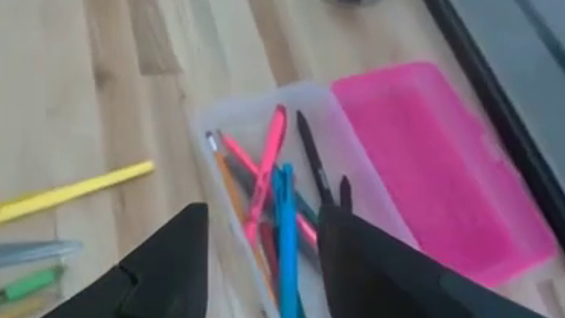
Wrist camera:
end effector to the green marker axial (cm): 20.3
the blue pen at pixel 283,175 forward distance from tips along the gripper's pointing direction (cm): 28.6
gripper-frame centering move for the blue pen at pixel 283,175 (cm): 4.3 right, 12.0 down
